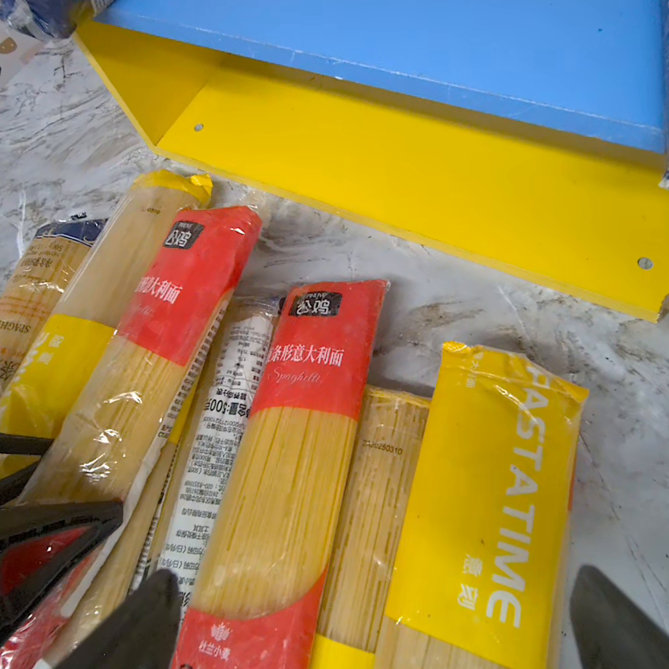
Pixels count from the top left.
Tool tip moves 30 cm along its heading. Still short of the yellow-banded bag at (493, 493) afterwards?
No.
Which way must you shift to be aligned with the yellow-banded bag at (493, 493): left or right?
right
